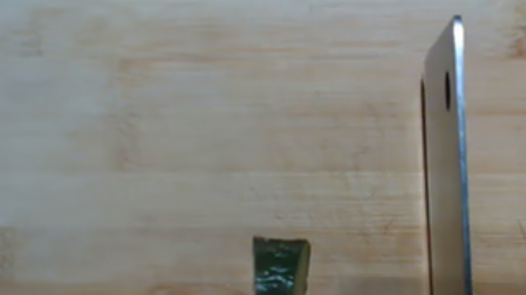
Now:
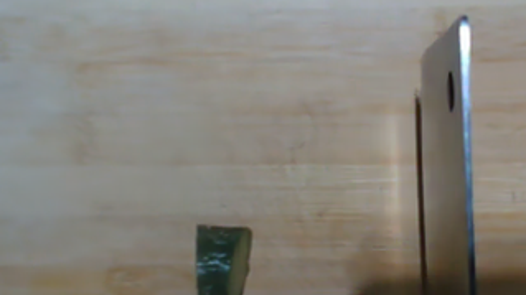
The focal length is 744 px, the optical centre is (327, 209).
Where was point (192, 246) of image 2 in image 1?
[247, 260]
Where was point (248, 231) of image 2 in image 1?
[307, 245]
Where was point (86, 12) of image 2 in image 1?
[131, 4]
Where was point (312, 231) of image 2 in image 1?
[377, 246]
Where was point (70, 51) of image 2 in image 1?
[112, 47]
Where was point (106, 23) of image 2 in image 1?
[152, 16]
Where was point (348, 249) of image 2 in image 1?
[417, 266]
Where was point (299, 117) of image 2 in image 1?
[363, 120]
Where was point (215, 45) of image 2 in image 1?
[271, 40]
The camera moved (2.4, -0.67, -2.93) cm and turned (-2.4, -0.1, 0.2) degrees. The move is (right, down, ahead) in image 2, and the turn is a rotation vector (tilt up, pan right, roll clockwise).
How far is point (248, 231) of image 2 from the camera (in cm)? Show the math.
Match in image 1: (307, 245)
Lens distortion: small
Without the rotation = (307, 245) rotated by (2.4, 0.1, -0.2) degrees = (308, 214)
Disparity in x = 308 − 248 = 60 px
Pixels from centre = 308 − 327 = -19 px
Depth = (focal length × move right − pixels from centre × move ahead) ÷ disparity = (744 × 2.4 − (-19) × (-2.93)) ÷ 60 = (1785.6 − 55.67) ÷ 60 = 1729.93 ÷ 60 = 28.8 cm
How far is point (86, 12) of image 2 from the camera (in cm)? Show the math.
Match in image 1: (131, 4)
Lens distortion: small
Without the rotation = (131, 4) rotated by (2.4, 0.1, -0.2) degrees = (129, -29)
Disparity in x = 129 − 86 = 43 px
Pixels from centre = 129 − 327 = -198 px
Depth = (focal length × move right − pixels from centre × move ahead) ÷ disparity = (744 × 2.4 − (-198) × (-2.93)) ÷ 43 = (1785.6 − 580.14) ÷ 43 = 1205.46 ÷ 43 = 28.0 cm
